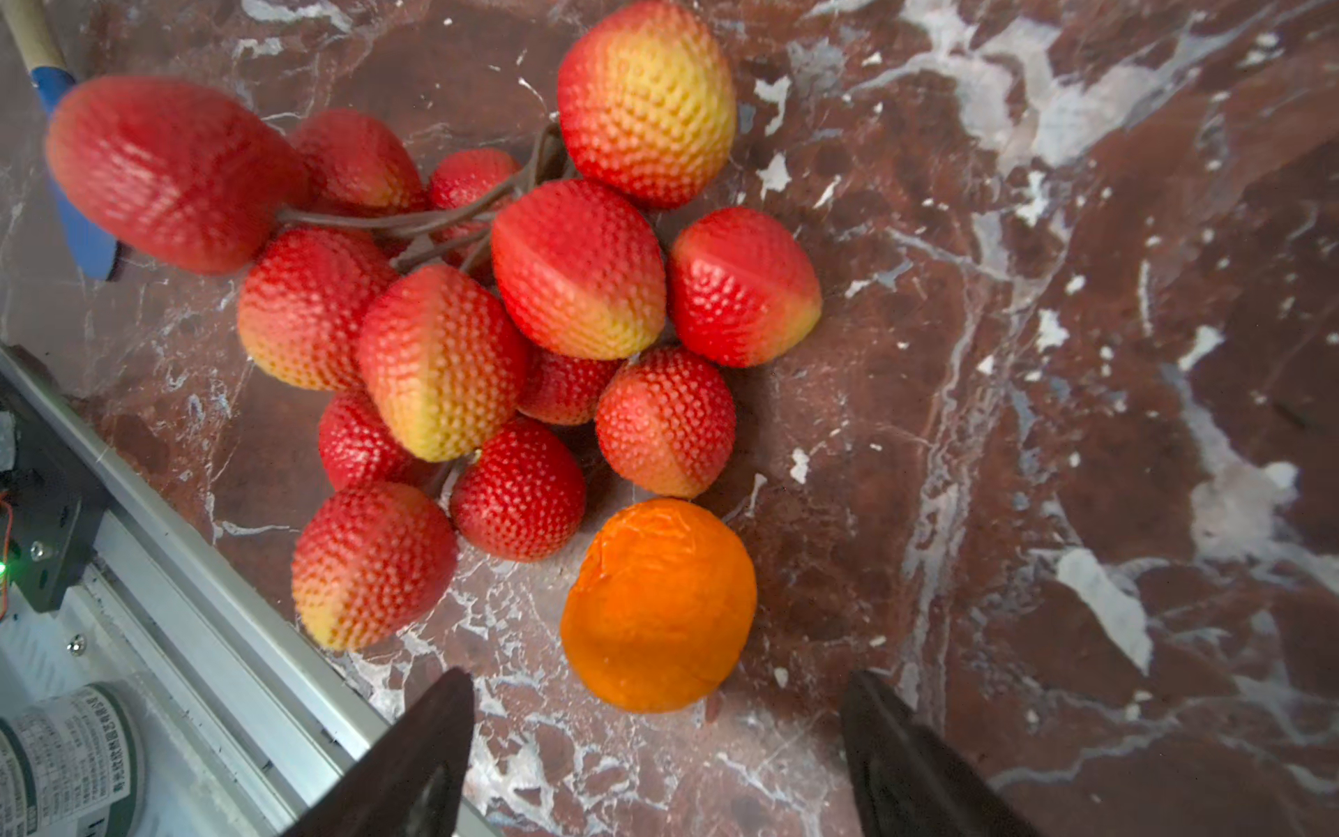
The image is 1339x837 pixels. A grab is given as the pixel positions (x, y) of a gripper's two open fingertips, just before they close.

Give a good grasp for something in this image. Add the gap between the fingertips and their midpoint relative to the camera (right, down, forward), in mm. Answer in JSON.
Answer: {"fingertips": [[606, 485], [762, 697]], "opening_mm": 66, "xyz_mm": [7, 42, 128]}

